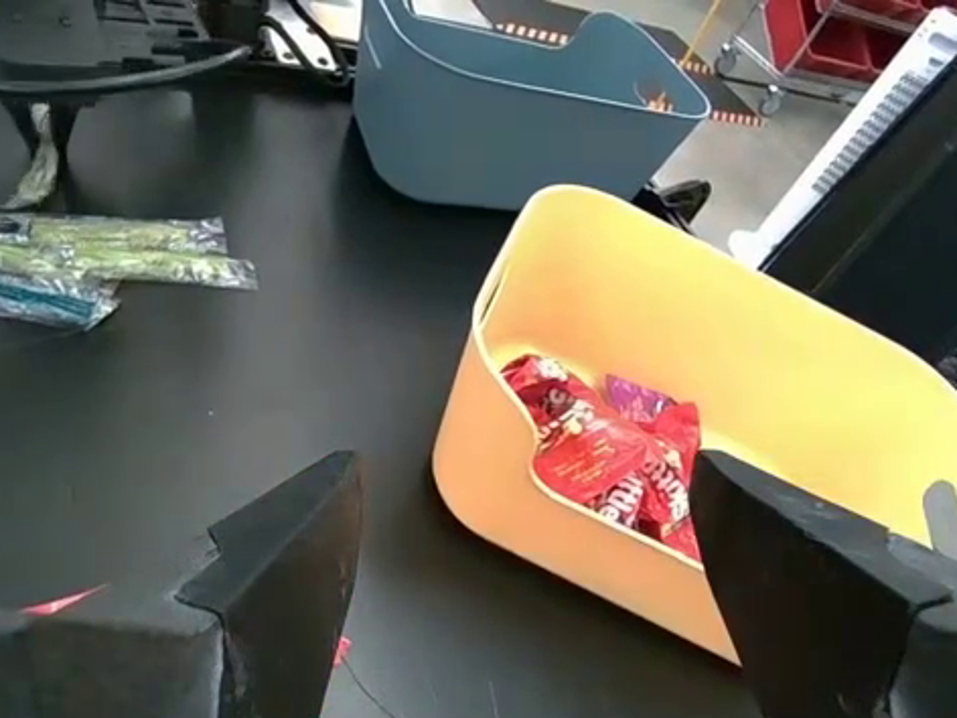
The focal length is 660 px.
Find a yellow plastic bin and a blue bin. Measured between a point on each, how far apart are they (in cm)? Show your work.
Yellow plastic bin: pixel (611, 295), depth ≈ 41.4 cm
Blue bin: pixel (499, 114), depth ≈ 45.7 cm
Offset in the image plane ≈ 14.7 cm
Depth offset = 45.7 - 41.4 = 4.3 cm
Total distance = √(offset in the image plane² + depth offset²) = √(14.7² + 4.3²) = 15.3 cm
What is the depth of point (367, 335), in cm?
41.4
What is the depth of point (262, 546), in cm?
7.1
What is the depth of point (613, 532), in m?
0.28
